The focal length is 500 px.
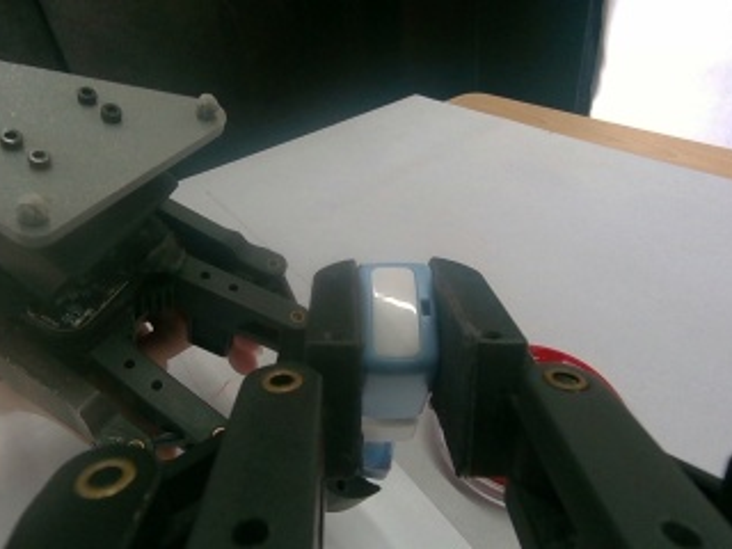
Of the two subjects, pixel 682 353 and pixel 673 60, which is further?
pixel 673 60

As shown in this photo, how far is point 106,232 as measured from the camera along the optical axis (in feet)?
0.390

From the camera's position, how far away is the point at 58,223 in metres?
0.095

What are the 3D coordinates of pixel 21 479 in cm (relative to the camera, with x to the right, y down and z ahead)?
(-16.4, 9.8, 23.0)

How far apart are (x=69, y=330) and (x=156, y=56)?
106.9 centimetres

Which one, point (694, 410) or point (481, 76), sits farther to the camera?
point (481, 76)

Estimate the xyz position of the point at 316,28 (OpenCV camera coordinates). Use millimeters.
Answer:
(-118, -589, 1181)

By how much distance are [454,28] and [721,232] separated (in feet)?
3.993

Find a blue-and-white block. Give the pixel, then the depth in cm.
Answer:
(392, 332), 7.9 cm

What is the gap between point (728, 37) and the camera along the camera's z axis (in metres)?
1.343

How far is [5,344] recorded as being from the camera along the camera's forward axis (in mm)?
125

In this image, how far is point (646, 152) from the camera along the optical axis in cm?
46.6

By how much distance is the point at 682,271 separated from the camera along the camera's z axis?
0.298 meters

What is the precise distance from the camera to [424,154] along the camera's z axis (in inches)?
18.51

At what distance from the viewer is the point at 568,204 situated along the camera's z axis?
371 mm

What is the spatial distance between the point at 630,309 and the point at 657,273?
1.60 inches

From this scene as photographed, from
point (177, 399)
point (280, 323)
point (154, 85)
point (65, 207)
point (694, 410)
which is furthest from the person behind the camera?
point (154, 85)

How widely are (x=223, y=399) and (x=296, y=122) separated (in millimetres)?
1093
